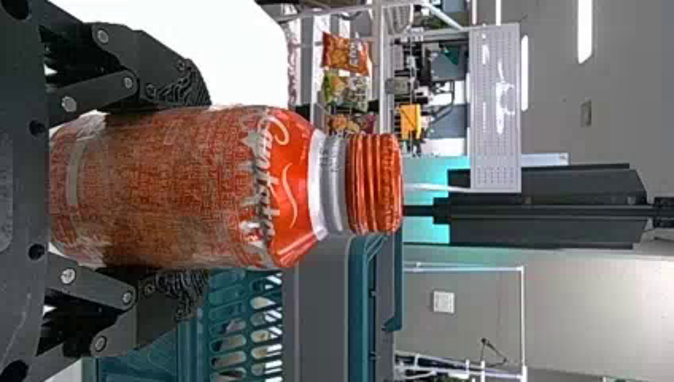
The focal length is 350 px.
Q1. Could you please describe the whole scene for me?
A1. The view appears turned on its side, with black gripper fingers at the left holding a red and orange bottle that has white lettering. Behind it are teal and grey containers, some colourful snack packets and a black stand-like object. The background looks like an indoor workspace with grey walls and bright lights.

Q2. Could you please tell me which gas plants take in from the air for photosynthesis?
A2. Plants take in carbon dioxide.

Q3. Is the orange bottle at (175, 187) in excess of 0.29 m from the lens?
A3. No.

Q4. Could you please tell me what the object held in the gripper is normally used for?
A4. It is normally used for holding a drink.

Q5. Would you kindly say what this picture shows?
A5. It shows a black gripper holding a reddish bottle in an indoor workspace, seen sideways.

